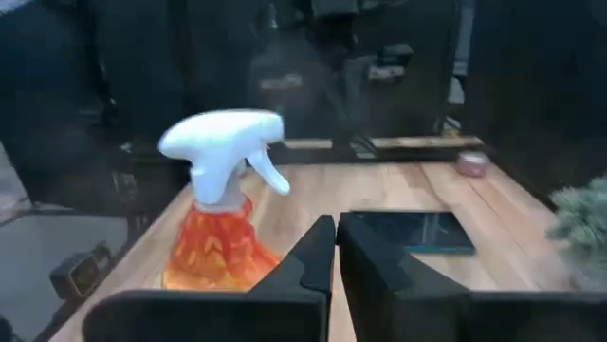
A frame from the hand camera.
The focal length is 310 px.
**Question:** Can you see the dark tablet? Yes or no?
**Answer:** Yes

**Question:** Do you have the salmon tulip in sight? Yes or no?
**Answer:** No

**Question:** From where this photo was taken, how far away is pixel x=513, y=271?
**Answer:** Roughly 421 millimeters

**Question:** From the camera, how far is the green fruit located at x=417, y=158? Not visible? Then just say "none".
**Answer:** none

